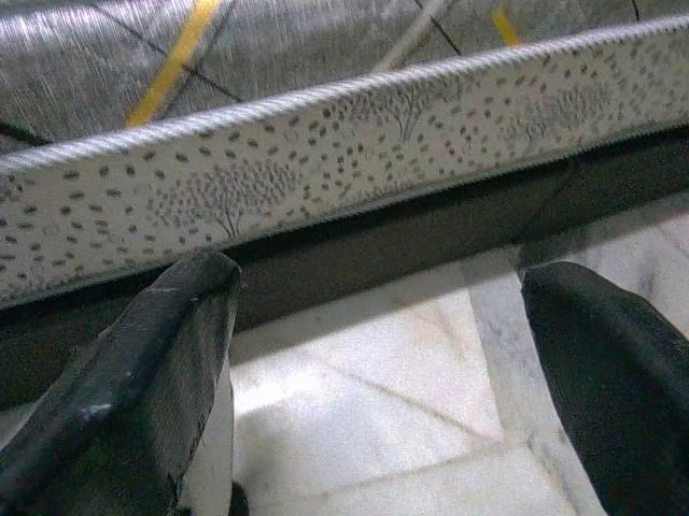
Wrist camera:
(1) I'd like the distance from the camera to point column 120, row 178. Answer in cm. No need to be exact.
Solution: Around 27 centimeters.
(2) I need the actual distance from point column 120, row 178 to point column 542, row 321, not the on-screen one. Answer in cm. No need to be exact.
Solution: They're about 26 centimeters apart.
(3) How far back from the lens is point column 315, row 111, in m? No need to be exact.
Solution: Around 0.28 meters.
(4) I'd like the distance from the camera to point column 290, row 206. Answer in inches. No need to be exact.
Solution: Maybe 14 inches.
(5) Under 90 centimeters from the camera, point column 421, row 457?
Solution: Yep.
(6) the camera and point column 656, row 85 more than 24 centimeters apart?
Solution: Yep.
